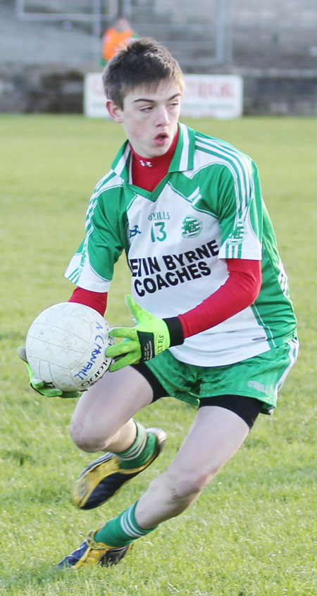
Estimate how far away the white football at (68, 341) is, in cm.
587.5
